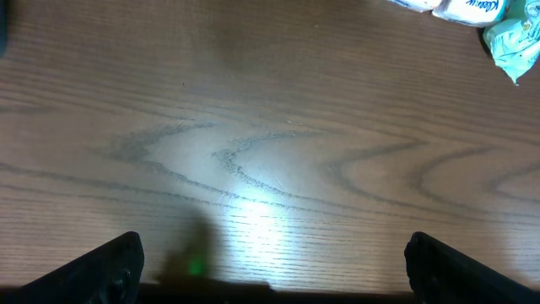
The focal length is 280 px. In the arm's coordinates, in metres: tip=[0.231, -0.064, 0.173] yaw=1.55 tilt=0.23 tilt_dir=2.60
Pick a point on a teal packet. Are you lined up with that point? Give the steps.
Teal packet: pixel (512, 36)
Where the gripper would land: (249, 140)
Error right in the picture ≈ 0.237 m
Error up in the picture ≈ 0.099 m
Picture right, in the arm's axes = (cos(yaw), sin(yaw)) = (cos(1.55), sin(1.55)) = (0.021, 1.000)
Picture up, in the arm's axes = (-sin(yaw), cos(yaw)) = (-1.000, 0.021)
Move = error right * picture right + error up * picture up = 0.237 * (0.021, 1.000) + 0.099 * (-1.000, 0.021) = (-0.094, 0.239) m
Target = tip + move = (0.231, -0.064) + (-0.094, 0.239) = (0.137, 0.175) m
Distance to move = sqrt((-0.094)^2 + 0.239^2) = 0.257 m
Lined up (within 0.02 m)? 0.257 >= 0.02, so no
